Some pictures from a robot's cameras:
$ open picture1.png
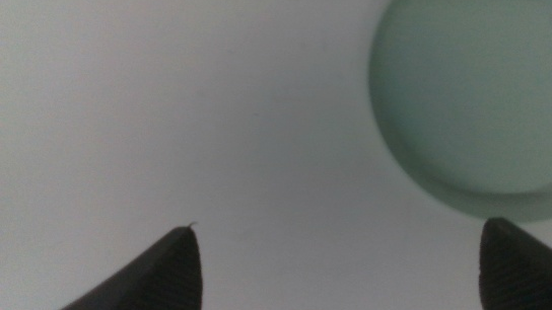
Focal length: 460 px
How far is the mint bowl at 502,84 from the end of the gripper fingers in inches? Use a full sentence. The gap between the jaw tips and the mint bowl at 502,84 is about 9.0 in.
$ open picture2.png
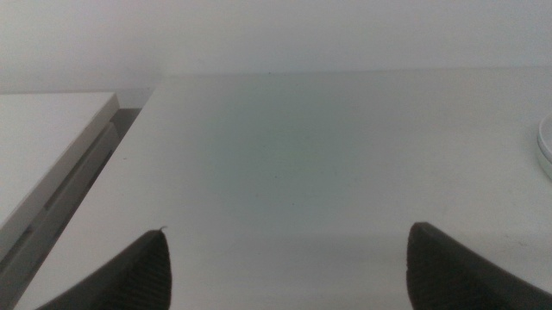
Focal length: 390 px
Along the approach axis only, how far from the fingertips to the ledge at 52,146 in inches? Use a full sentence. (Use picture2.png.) The forward distance from the fingertips along the gripper's pointing direction to the ledge at 52,146 is 13.4 in.
